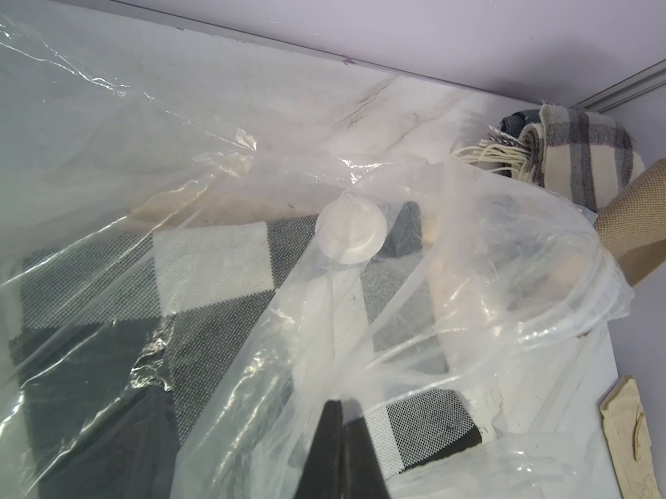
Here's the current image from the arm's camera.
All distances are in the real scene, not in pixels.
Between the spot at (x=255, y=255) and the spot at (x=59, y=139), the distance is 6.3 inches.
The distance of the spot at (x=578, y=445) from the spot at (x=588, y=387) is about 3.4 inches.
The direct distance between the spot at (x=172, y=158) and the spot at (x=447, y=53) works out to 13.4 inches.
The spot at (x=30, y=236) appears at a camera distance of 8.5 inches.
